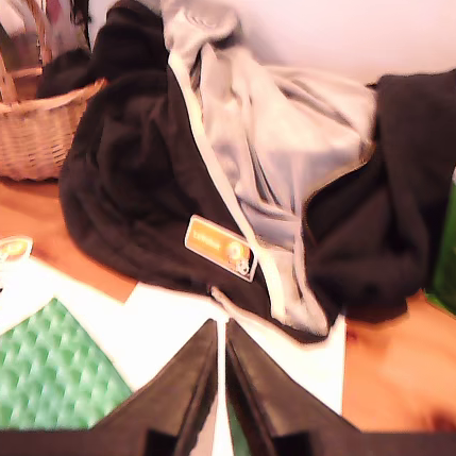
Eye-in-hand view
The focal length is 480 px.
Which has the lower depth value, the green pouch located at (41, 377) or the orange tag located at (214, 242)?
green pouch
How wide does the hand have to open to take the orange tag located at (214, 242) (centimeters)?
3.8
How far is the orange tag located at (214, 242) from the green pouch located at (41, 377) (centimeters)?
23.7
